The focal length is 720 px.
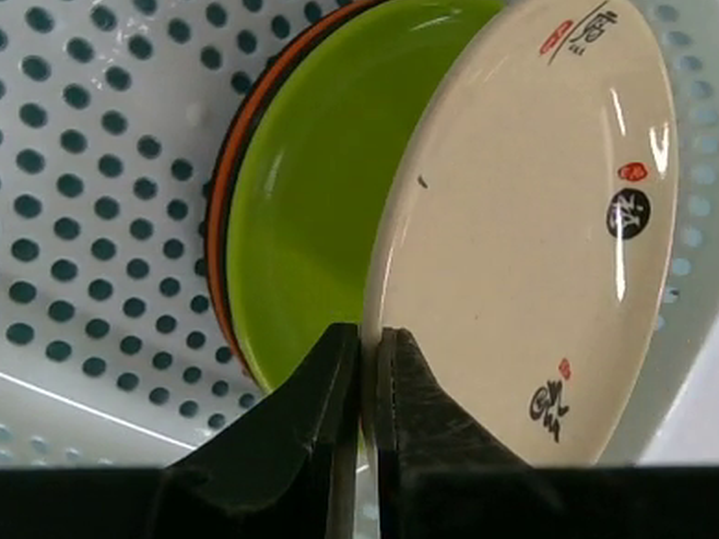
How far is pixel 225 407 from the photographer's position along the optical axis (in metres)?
0.25

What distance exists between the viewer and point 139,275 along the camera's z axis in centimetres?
22.0

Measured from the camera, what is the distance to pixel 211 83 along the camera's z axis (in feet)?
0.70

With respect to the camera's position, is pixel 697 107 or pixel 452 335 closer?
pixel 452 335

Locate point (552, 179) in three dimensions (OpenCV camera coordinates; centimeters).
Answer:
(5.1, -2.3, 18.6)

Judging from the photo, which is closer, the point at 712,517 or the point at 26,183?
the point at 712,517

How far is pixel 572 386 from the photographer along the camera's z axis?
8.72 inches

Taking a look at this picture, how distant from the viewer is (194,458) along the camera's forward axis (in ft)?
0.28

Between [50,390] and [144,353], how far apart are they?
1.11 inches

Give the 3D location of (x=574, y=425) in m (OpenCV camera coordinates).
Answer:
(0.068, 0.049, 0.223)

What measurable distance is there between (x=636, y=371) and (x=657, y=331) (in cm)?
3.5

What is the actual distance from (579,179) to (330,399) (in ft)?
0.40

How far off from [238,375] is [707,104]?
18.6cm

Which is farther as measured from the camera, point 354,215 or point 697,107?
point 697,107

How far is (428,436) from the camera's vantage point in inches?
3.44

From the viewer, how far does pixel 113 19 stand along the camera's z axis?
0.20m

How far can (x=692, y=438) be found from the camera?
448mm

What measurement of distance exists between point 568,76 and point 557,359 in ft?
0.27

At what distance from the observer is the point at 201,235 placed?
0.744ft

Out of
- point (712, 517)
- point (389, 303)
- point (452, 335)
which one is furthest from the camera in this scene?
point (452, 335)

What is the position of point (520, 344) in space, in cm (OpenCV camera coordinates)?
(4.4, 2.0, 19.6)

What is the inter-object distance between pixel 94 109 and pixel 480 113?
10.9 centimetres

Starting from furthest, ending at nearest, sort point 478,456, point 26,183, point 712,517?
point 26,183 → point 478,456 → point 712,517
